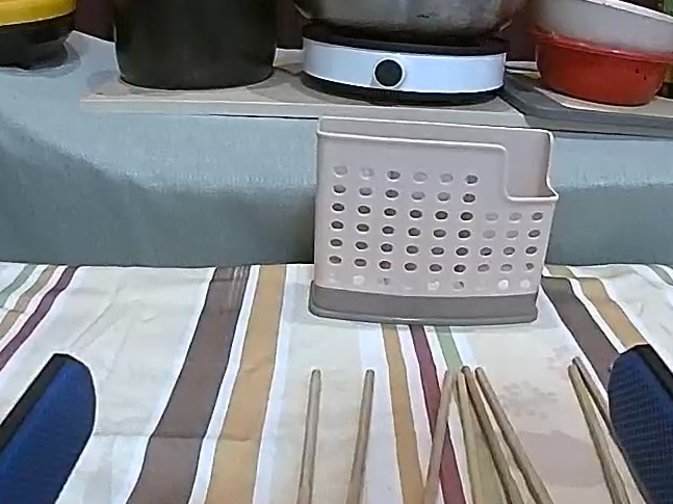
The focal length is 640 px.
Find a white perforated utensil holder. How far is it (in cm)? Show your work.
Pixel: (432, 220)
Edge pixels: (316, 218), (549, 229)
Apparent size = √((549 − 316)² + (229 − 218)²) = 233 px
Real size ≈ 18.0 cm
Distance = focal length × real size ÷ apparent size = 640 × 18.0 ÷ 233 = 49.4 cm
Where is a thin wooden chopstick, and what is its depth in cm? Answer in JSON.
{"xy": [356, 479], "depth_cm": 31.9}
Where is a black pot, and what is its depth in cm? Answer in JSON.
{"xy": [188, 9], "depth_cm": 70.5}
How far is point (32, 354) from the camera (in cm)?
40.0
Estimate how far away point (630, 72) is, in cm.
73.4
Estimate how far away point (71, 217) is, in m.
0.63
